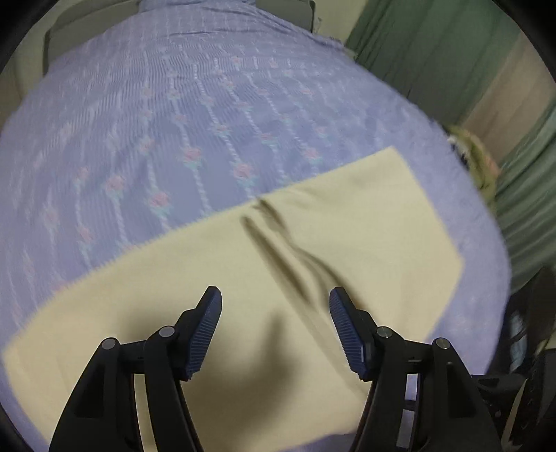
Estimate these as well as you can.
- pixel 457,242 distance from lens: 13 inches
- pixel 360,109 to pixel 457,242 straight line: 15 inches
- viewer distance to pixel 298,392: 6 inches
- pixel 277,364 range from camera: 6 inches
- pixel 360,109 minus pixel 356,186 depth: 6 inches
- range to pixel 420,312: 8 inches
- distance between pixel 298,392 and pixel 356,186: 10 inches
- distance from camera to pixel 112,182: 7 inches
